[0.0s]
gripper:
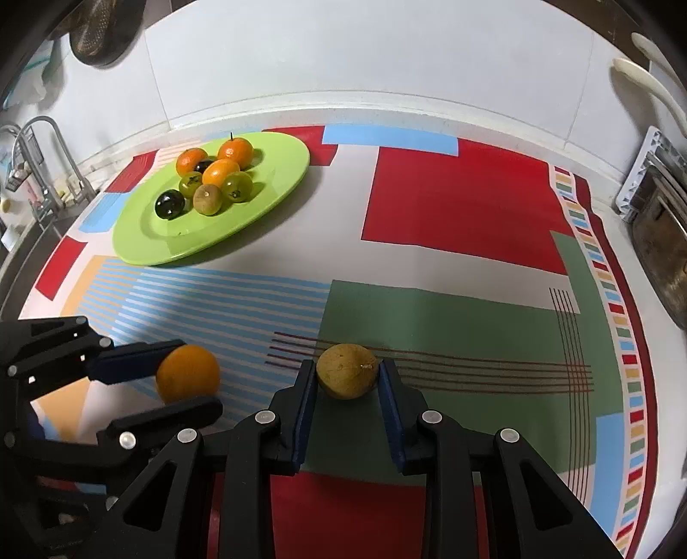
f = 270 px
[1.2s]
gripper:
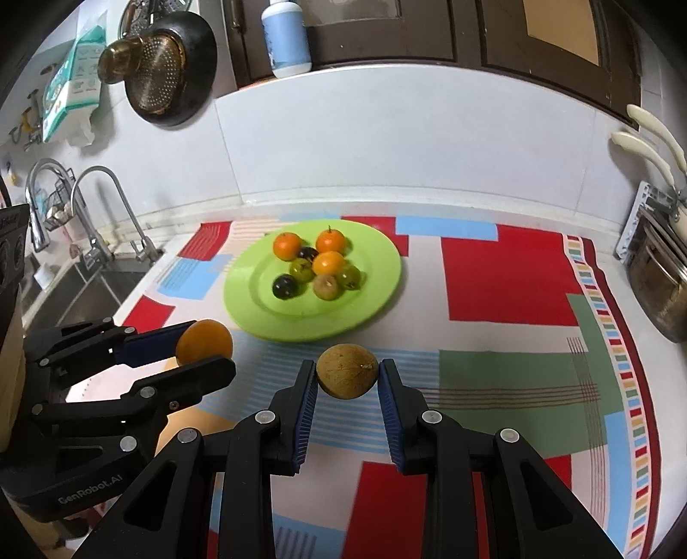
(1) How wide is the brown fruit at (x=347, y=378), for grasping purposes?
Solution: ~2.7 cm
